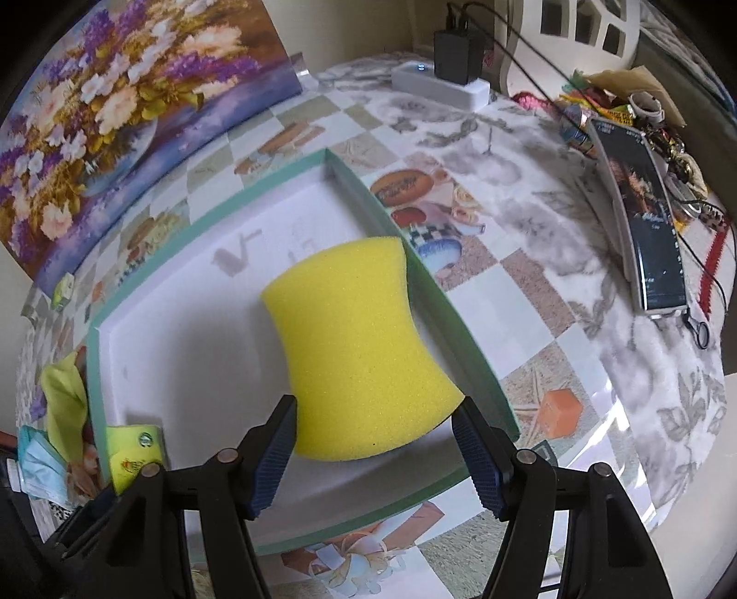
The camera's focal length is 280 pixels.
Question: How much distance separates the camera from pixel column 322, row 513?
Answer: 137 mm

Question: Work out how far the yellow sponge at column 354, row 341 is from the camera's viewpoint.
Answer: 118 mm

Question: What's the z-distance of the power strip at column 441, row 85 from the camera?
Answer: 224 mm

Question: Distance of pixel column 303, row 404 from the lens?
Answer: 114 mm

